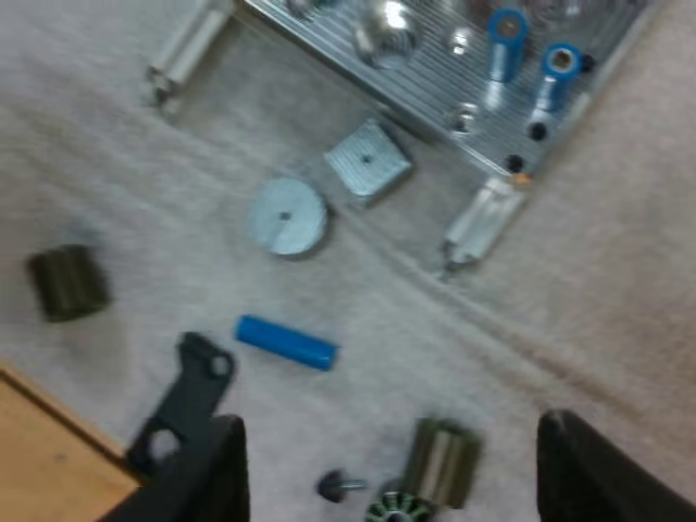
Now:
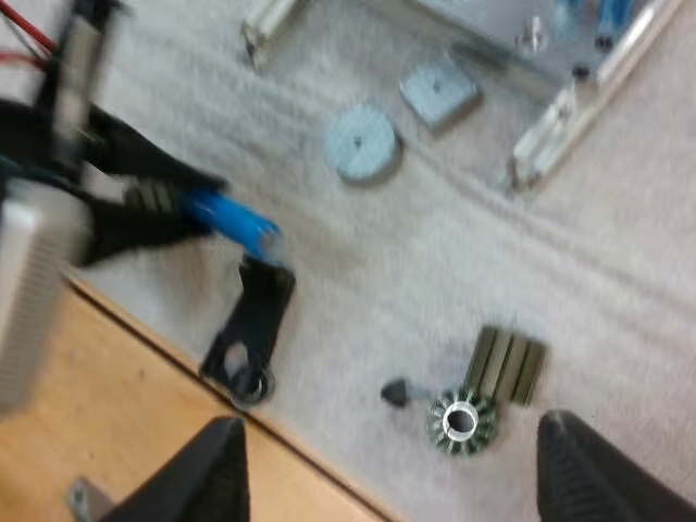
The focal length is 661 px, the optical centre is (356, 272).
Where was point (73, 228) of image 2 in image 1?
out of view
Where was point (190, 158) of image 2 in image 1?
[99, 219]
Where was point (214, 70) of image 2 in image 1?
[121, 117]
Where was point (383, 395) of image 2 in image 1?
[318, 488]
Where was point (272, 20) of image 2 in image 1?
[184, 66]
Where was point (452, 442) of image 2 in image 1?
out of view
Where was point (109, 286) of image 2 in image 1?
[16, 362]
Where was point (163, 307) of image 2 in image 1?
[78, 386]
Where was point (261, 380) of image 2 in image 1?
hidden
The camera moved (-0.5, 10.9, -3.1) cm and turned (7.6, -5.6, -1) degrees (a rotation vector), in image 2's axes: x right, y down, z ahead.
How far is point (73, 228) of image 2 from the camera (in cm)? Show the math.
Match in image 1: out of view, so can't triangulate
Depth by eye ≈ 22.5 cm
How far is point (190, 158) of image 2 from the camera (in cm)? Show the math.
Match in image 1: (99, 219)
Lens distortion: small
With the camera's turn undone = (99, 219) rotated by (-7.6, 5.6, 1) degrees = (172, 303)
Parallax in y = 303 − 158 = 145 px
Pixels from centre = 303 − 272 = 31 px
Depth = (focal length × move down − pixels from centre × move ahead) ÷ parallax = (661 × 10.9 − 31 × (-3.1)) ÷ 145 = (7204.9 − (-96.1)) ÷ 145 = 7301 ÷ 145 = 50.4 cm
